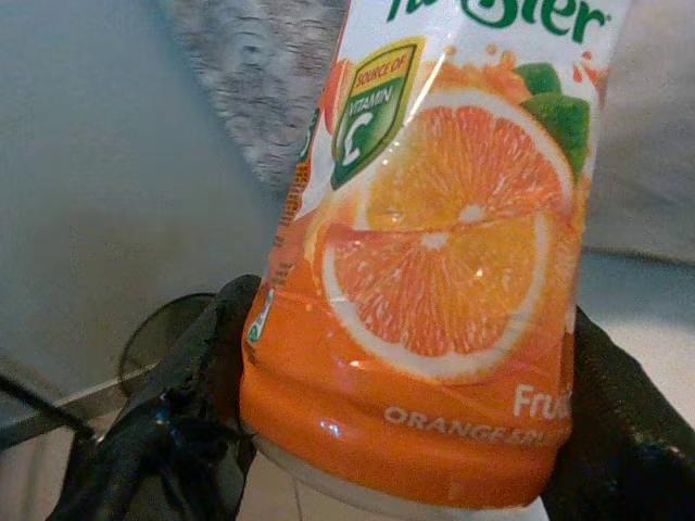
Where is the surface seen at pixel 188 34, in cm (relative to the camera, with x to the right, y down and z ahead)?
(-17.4, -24.2, 47.8)

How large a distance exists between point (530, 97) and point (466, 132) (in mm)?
11

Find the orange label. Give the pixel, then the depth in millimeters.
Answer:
(434, 272), 60 millimeters

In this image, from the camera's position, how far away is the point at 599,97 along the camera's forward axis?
6.7cm

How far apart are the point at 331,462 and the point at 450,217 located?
0.120ft

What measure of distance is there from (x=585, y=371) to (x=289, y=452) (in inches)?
1.83

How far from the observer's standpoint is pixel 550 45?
6.3 centimetres

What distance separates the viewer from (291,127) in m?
0.51

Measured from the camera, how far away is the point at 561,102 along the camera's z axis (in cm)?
6.3

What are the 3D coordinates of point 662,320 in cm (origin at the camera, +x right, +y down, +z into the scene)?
(19.1, 3.9, 26.8)

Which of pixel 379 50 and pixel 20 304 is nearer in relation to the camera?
pixel 379 50

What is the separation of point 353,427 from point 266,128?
494mm

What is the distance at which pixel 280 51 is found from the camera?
18.98 inches

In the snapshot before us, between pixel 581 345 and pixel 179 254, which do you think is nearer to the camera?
pixel 581 345

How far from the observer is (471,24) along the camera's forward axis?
0.06 metres

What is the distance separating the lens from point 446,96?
6.1 cm

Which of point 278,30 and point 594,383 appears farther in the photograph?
point 278,30

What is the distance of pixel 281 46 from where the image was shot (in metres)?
0.48
